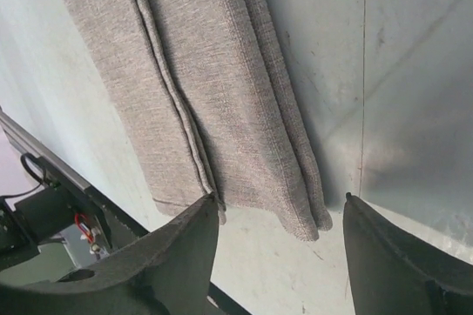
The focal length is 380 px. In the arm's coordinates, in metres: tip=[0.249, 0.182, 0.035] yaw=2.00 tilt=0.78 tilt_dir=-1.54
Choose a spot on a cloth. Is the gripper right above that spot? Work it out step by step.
Cloth: pixel (168, 6)
Spot straight below the gripper: (308, 180)
Gap right in the picture ≈ -0.087 m
Gap up in the picture ≈ 0.057 m
Picture right, in the arm's axes = (cos(yaw), sin(yaw)) = (cos(2.00), sin(2.00)) = (-0.416, 0.909)
Picture up, in the arm's axes = (-sin(yaw), cos(yaw)) = (-0.909, -0.416)
Move = gap right · picture right + gap up · picture up = -0.087 · (-0.416, 0.909) + 0.057 · (-0.909, -0.416) = (-0.016, -0.103) m
Goal = tip + move = (0.249, 0.182) + (-0.016, -0.103) = (0.233, 0.079) m
Distance to move = √((-0.016)² + (-0.103)²) = 0.104 m
Lined up (within 0.02 m)? 0.104 ≥ 0.02, so no
